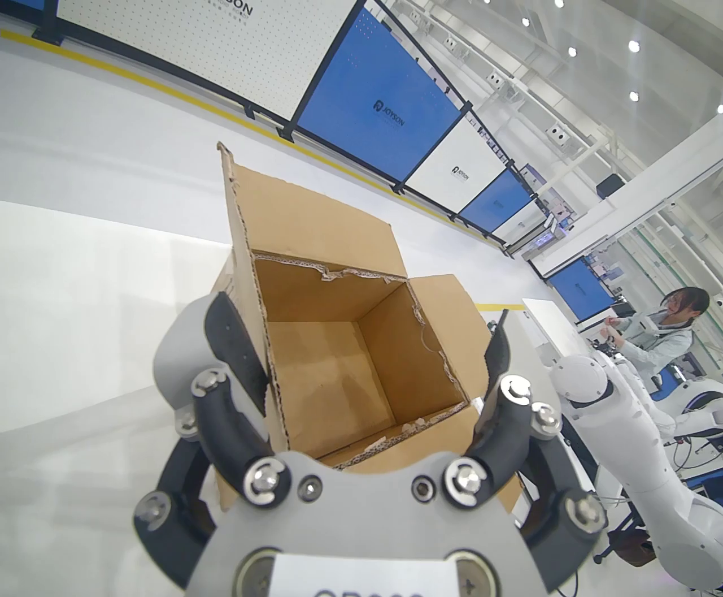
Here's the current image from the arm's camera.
Tell me how much more distant the surface at x=196, y=74 is than the surface at x=116, y=338.
1.351 metres.
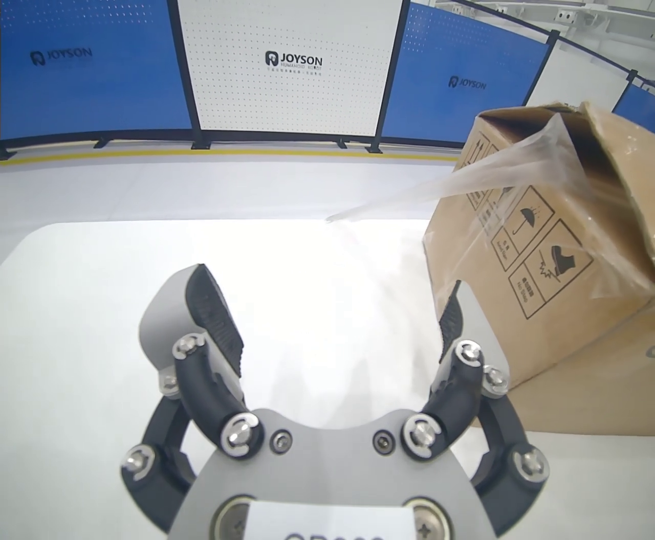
Tell me how much more distant the surface at x=390, y=126 is than the surface at x=107, y=273.
1.913 metres.
